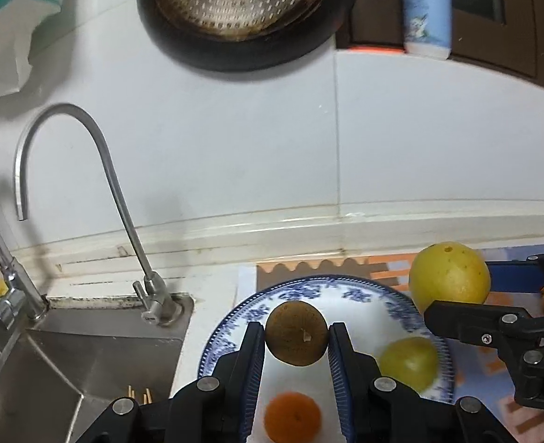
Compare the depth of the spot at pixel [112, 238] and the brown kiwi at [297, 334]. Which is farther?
spot at pixel [112, 238]
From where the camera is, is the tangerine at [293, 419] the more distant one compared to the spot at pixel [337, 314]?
No
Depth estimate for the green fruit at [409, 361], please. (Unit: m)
0.165
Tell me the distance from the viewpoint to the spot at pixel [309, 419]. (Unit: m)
0.153
